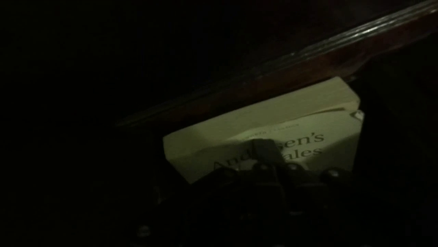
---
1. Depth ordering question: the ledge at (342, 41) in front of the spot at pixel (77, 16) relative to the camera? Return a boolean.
False
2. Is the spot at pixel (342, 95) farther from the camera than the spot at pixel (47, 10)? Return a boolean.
True
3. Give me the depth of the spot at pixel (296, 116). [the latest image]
149 millimeters
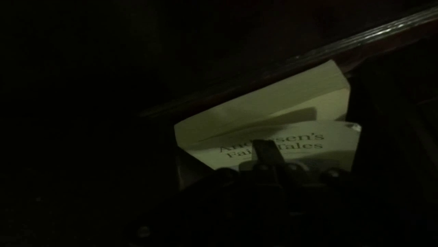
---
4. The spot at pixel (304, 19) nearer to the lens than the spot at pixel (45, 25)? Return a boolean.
False
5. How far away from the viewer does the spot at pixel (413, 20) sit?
156 millimeters
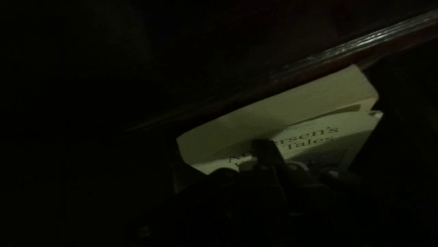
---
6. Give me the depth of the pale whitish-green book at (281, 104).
149 millimeters
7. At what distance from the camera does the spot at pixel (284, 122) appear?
148 millimeters
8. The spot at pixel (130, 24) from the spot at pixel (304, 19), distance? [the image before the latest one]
96 millimeters
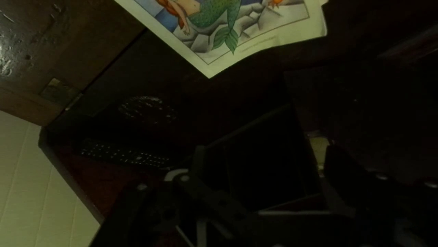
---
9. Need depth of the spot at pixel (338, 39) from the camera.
277 millimeters
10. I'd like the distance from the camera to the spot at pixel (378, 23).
265 millimeters
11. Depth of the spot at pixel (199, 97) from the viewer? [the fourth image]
324 millimeters
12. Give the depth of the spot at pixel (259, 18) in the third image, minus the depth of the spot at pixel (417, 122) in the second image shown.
-38 millimeters
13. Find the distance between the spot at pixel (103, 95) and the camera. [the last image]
296 millimeters
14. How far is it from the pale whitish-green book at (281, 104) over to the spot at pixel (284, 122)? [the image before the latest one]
11 millimeters
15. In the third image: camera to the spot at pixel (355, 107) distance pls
143 millimeters
